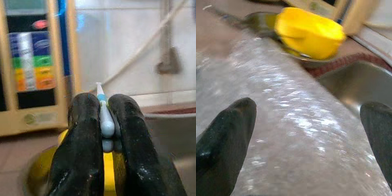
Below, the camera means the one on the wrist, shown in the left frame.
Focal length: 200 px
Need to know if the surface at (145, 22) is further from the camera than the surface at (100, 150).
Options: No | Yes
Yes
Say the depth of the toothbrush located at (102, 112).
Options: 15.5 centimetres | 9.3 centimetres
9.3 centimetres
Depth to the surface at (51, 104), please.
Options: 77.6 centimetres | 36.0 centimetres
36.0 centimetres
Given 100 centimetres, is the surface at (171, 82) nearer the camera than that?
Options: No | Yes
Yes
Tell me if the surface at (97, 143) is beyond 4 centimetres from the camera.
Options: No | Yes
Yes
